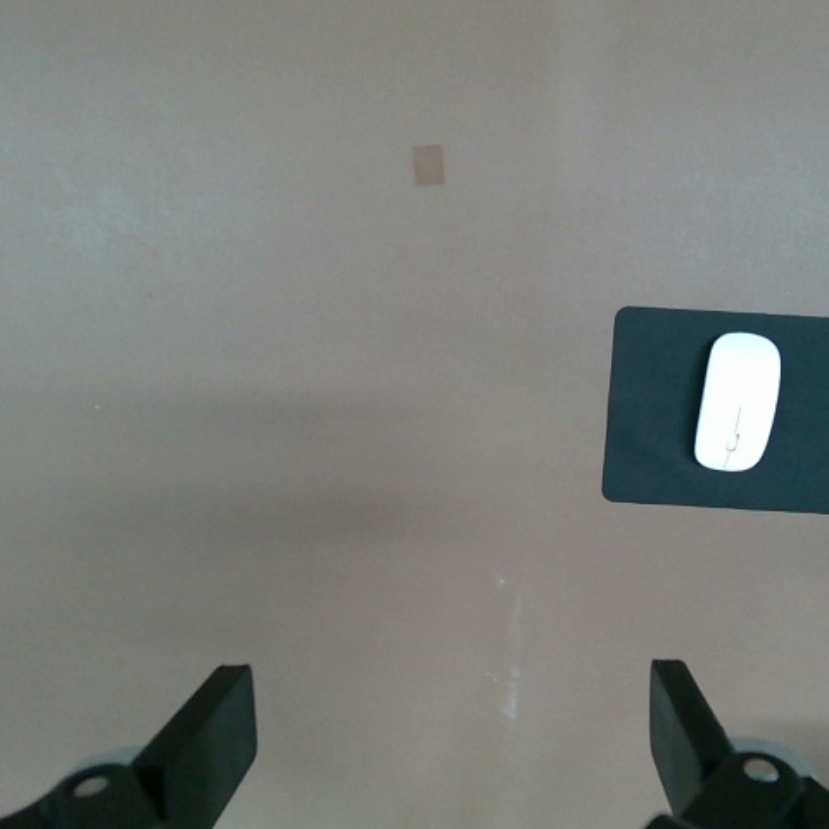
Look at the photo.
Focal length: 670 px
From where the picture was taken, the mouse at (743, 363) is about 20 in away.
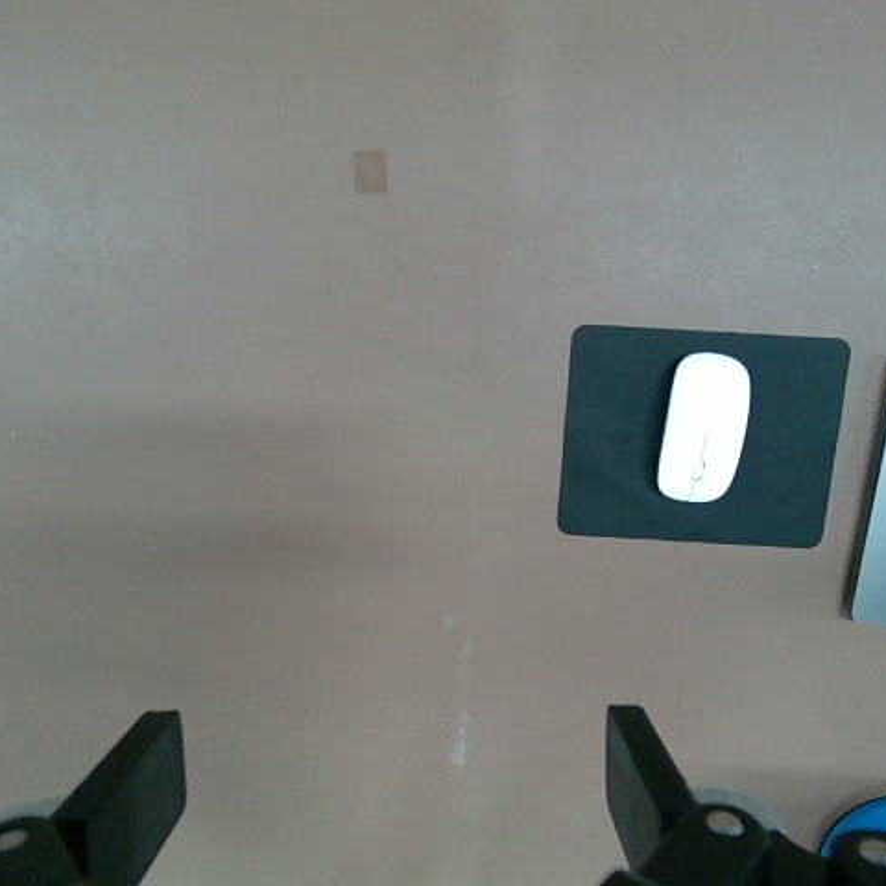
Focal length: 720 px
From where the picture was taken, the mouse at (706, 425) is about 20 in away.
